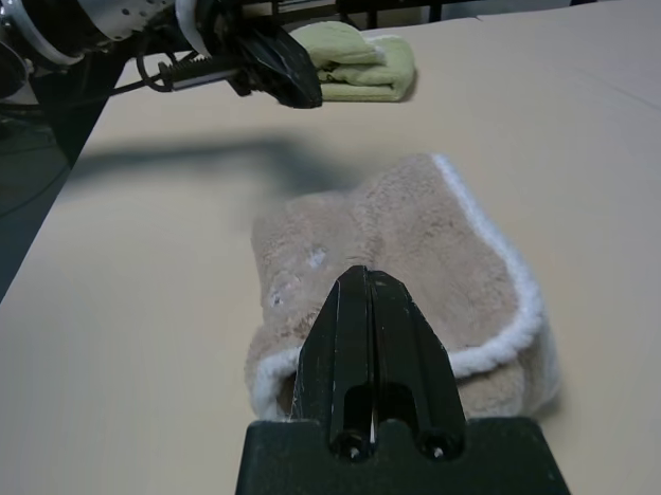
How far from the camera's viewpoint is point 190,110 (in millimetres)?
467

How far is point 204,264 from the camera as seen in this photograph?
0.28m

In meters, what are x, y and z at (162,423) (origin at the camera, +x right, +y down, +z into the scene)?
(-0.080, 0.084, 0.195)

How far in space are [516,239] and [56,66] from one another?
1.251 feet

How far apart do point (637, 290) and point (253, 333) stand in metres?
0.23

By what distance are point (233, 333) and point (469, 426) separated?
186mm

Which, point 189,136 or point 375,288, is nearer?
point 375,288

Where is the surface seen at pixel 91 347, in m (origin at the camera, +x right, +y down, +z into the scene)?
(-0.135, 0.056, 0.229)

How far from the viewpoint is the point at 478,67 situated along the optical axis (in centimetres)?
53.6

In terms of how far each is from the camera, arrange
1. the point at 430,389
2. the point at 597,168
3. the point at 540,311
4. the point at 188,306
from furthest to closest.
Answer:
the point at 597,168 → the point at 188,306 → the point at 540,311 → the point at 430,389

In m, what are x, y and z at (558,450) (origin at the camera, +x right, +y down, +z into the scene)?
(0.100, 0.089, 0.182)

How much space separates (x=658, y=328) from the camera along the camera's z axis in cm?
22.8

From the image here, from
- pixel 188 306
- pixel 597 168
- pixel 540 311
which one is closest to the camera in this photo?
pixel 540 311

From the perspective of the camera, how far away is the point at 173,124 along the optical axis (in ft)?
1.44

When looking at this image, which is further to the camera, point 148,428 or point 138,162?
point 138,162

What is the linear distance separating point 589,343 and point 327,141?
272mm

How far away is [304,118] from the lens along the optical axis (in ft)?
1.43

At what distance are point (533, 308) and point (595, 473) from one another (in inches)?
3.13

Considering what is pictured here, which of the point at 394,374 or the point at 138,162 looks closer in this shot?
the point at 394,374

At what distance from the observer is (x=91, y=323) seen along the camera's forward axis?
0.24 m

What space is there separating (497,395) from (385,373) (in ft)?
0.31

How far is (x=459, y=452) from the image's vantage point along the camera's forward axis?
62 mm

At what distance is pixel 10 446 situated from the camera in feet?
0.62
